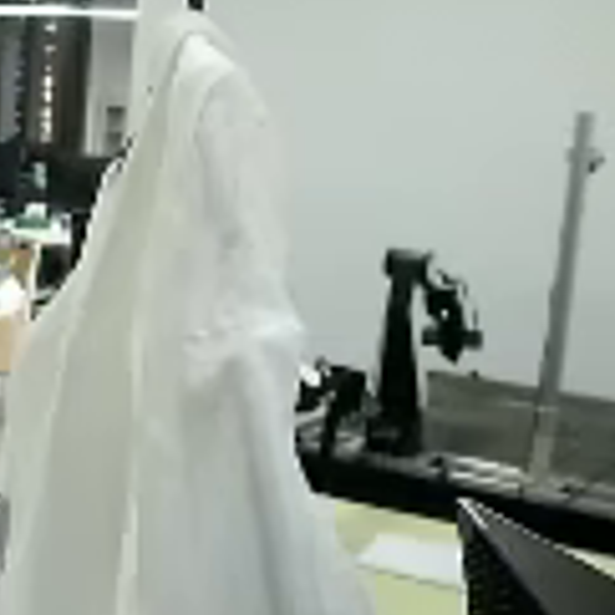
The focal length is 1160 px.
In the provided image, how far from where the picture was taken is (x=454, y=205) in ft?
11.663

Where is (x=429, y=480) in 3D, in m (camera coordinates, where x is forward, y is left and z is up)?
(2.606, -0.271, -0.386)

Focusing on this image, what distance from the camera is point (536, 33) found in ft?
11.469

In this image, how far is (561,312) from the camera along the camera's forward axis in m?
3.481

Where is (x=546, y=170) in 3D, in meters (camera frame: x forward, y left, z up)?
(3.493, -0.690, 0.396)

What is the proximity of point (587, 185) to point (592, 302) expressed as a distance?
0.339 meters

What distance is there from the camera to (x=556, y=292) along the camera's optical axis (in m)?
3.487

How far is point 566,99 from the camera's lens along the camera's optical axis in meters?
3.479

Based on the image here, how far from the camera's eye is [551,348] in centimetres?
348.3

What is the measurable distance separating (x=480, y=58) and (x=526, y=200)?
1.438ft

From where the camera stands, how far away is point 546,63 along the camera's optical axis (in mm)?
3490

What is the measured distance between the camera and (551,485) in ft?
8.666

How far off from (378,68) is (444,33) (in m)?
0.215

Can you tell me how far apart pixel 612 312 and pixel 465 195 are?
547mm

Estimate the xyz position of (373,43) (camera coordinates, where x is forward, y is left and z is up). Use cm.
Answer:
(359.7, -19.5, 79.2)

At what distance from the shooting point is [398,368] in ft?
9.905

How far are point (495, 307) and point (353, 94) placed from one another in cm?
77.8

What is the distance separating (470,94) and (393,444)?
1.219 metres
